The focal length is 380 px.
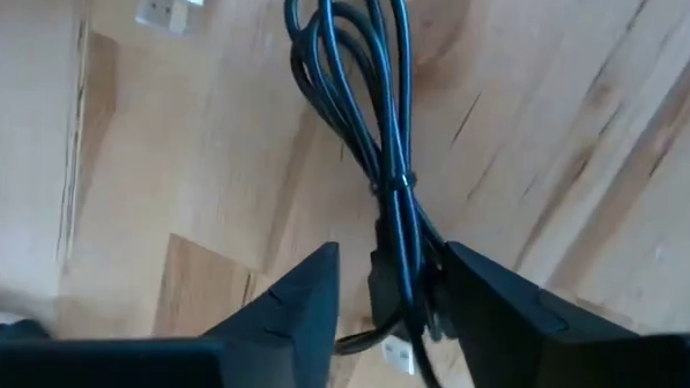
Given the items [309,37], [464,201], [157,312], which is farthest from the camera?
[157,312]

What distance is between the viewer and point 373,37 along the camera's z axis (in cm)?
10.0

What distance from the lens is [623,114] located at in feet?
0.333

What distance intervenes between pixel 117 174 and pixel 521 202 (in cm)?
15.2

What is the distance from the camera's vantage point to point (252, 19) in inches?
4.75

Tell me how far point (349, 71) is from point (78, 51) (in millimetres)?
105

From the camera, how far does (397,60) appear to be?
0.112 meters

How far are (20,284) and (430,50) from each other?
0.216m

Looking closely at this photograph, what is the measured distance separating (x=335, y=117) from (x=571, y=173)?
7.3cm

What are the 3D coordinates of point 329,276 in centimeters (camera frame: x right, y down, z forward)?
(-0.3, 1.9, 8.5)

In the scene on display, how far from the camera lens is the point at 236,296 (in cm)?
15.5

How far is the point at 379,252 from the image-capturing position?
107mm

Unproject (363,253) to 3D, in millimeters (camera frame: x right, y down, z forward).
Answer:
(7, 21, 135)

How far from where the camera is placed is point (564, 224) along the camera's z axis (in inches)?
4.50

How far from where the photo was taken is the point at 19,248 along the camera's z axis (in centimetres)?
17.9

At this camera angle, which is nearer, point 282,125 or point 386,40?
point 386,40

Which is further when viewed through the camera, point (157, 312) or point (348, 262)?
point (157, 312)

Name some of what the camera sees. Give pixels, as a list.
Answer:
- black USB cable (365, 99)
